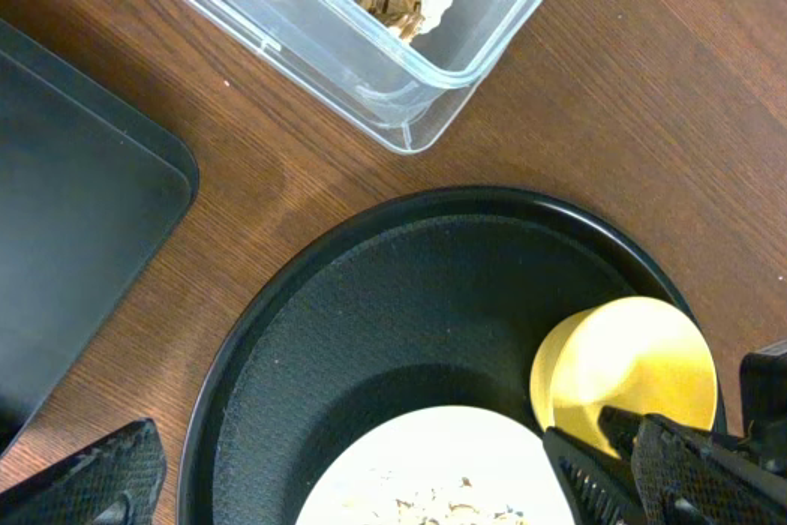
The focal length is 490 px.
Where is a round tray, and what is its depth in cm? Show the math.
Pixel: (399, 321)
Endpoints: (188, 433), (632, 244)
Size in pixels = √((632 − 188)² + (433 − 244)²) = 483 px
Real size ≈ 30.1 cm
Distance = focal length × real size / size in pixels = 490 × 30.1 / 483 = 30.5 cm
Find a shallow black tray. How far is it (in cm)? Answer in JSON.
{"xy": [60, 180], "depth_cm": 25.9}
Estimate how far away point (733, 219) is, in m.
0.384
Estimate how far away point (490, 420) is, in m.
0.302
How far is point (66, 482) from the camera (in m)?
0.069
